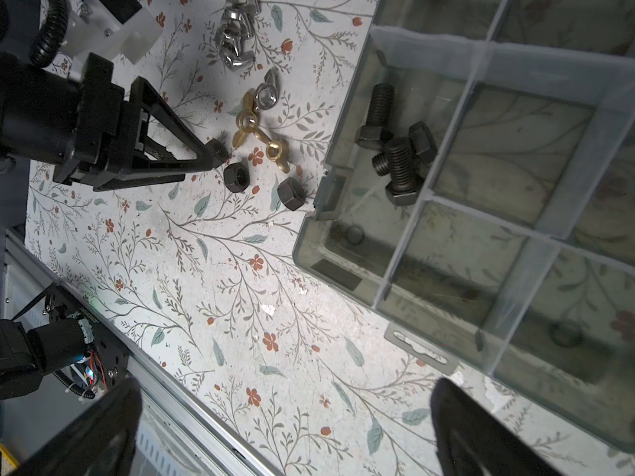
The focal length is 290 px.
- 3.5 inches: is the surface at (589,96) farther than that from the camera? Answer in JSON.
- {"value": true}
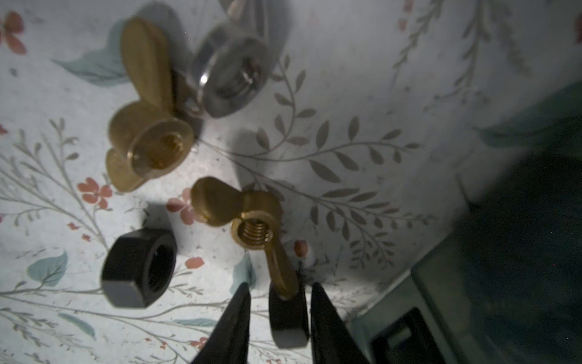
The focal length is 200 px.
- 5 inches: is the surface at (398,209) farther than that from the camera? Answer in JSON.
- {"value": false}
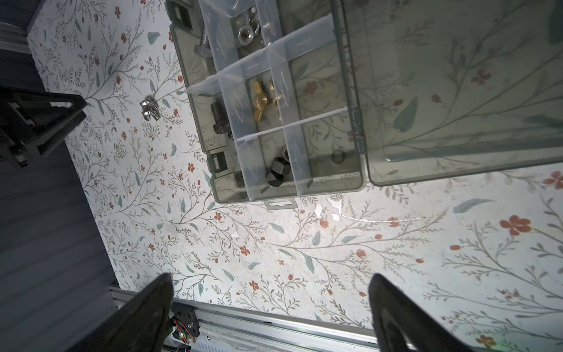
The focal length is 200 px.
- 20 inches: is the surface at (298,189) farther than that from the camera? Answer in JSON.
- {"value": false}
